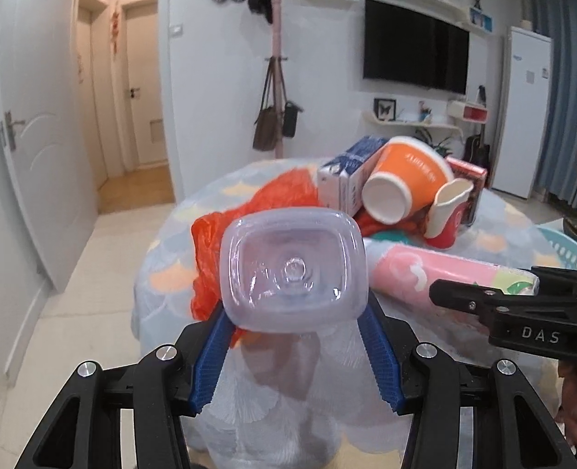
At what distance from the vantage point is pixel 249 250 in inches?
4.24

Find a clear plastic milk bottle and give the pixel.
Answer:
(292,267)

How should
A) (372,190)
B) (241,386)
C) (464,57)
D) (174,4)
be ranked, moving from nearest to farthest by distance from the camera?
(241,386), (372,190), (174,4), (464,57)

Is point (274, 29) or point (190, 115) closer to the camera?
point (274, 29)

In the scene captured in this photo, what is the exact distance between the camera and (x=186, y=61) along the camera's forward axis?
1423mm

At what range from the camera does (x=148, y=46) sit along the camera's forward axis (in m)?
2.350

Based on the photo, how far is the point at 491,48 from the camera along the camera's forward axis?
5.645ft

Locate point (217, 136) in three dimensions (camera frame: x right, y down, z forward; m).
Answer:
(-0.464, -0.633, 1.717)

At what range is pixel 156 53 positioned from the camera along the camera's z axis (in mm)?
2416

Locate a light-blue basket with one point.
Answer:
(573, 246)

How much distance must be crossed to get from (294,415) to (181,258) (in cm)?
22.4

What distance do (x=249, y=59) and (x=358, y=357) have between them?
70.23 inches

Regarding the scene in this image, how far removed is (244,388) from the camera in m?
0.180

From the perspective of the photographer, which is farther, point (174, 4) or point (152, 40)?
point (152, 40)

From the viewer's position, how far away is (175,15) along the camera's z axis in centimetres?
124.2

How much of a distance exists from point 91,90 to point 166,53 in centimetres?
155.8

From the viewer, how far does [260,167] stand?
0.553 m

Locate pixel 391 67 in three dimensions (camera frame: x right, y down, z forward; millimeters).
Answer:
(720, -1183, 1656)

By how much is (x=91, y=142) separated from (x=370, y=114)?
8.654 ft
